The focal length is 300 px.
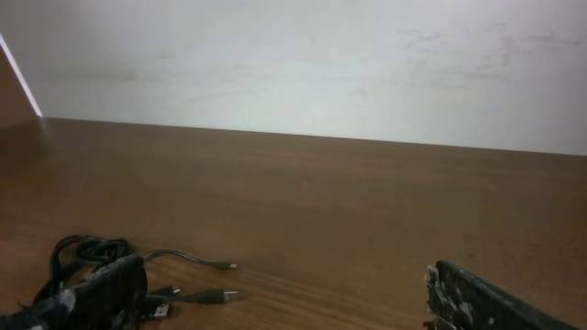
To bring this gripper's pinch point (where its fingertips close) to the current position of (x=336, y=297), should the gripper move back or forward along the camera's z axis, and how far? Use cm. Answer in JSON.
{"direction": "forward", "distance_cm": 19.5}

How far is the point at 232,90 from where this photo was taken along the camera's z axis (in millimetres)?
669

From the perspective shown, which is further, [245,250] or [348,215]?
[348,215]

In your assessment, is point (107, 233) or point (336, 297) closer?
point (336, 297)

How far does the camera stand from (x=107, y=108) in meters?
0.812

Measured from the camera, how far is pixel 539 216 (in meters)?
0.376

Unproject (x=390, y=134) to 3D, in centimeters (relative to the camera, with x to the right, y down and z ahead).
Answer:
(20.2, -6.2, 60.4)

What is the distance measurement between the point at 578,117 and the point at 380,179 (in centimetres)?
34.8

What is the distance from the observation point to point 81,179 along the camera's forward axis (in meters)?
0.538

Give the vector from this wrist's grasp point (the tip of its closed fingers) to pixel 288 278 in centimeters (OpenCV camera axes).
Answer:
(-0.2, 8.6, 22.0)

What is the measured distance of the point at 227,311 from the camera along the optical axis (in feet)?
0.930

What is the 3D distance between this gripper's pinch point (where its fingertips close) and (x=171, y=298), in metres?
0.256

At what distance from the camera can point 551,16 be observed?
1.450ft

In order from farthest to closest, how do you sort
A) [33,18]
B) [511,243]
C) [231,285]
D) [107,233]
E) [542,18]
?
[33,18] > [542,18] > [107,233] > [511,243] > [231,285]

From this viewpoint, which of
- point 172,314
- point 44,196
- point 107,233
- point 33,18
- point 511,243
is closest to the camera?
point 172,314

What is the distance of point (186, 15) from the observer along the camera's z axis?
61.8cm

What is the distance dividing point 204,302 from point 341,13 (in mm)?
501

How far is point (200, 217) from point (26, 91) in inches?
33.50

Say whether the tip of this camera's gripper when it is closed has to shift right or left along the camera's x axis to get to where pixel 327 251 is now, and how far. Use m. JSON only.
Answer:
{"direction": "right", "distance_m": 0.043}

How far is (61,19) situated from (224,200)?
67.0 cm

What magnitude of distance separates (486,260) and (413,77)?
344 millimetres

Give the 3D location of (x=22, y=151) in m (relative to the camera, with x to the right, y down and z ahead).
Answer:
(-0.611, -0.029, 0.671)

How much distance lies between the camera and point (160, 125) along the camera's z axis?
0.780 meters

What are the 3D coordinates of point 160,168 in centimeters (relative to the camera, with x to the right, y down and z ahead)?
(-24.6, 0.7, 55.7)

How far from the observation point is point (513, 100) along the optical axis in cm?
50.8

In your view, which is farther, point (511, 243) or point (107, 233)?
point (107, 233)

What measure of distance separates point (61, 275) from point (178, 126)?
48.1 cm
